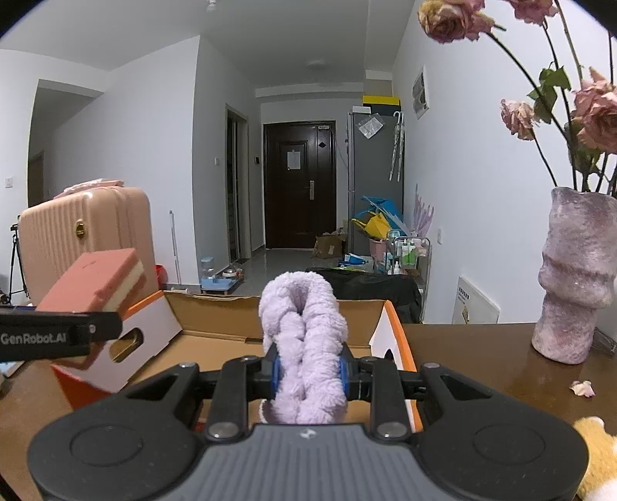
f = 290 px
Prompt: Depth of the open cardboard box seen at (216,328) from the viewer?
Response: about 0.398 metres

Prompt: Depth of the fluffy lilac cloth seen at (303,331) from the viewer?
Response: about 0.129 metres

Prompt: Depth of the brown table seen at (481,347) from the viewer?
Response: about 0.356 metres

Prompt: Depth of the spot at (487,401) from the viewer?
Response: about 0.059 metres

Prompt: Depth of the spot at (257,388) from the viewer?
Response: about 0.095 metres

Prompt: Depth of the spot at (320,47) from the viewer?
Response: about 2.522 metres

